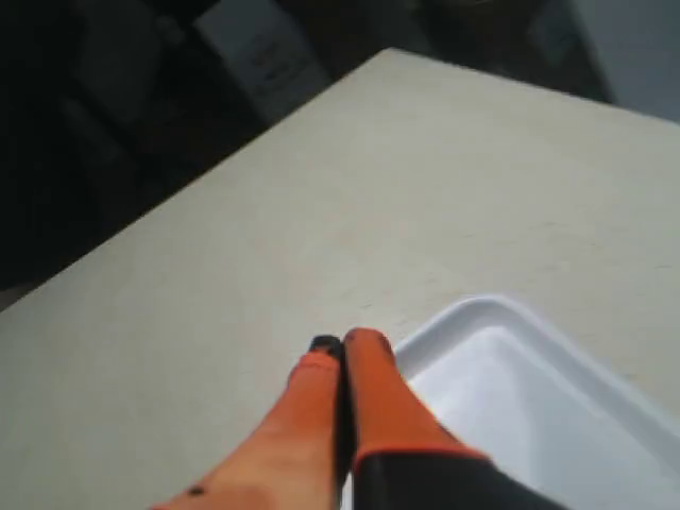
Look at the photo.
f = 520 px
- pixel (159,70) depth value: 1386mm
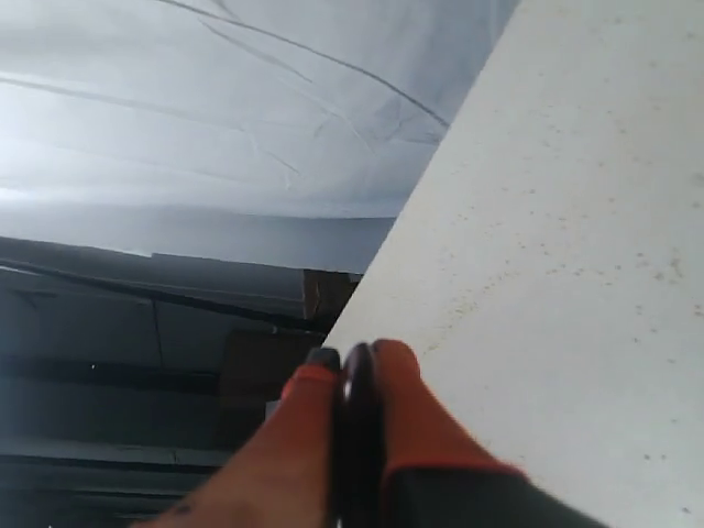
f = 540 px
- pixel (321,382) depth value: 99mm
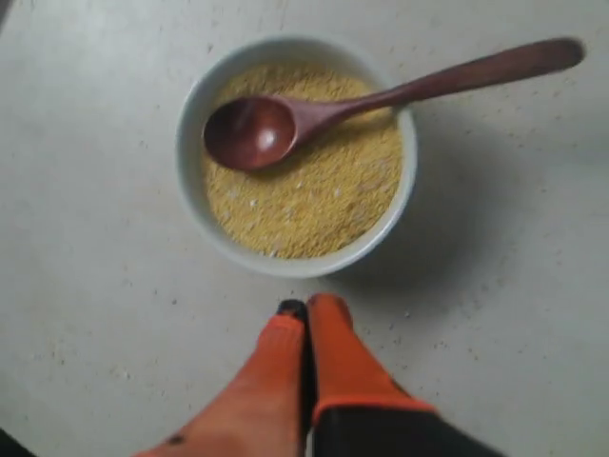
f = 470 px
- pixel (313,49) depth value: 234mm
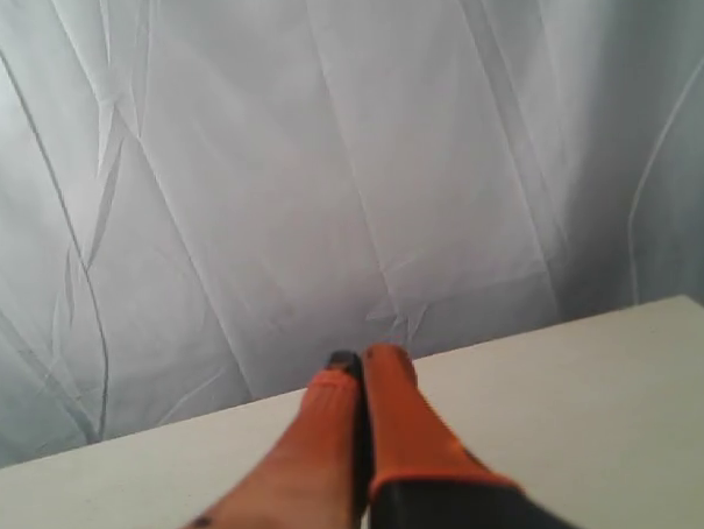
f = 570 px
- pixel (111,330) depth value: 828mm
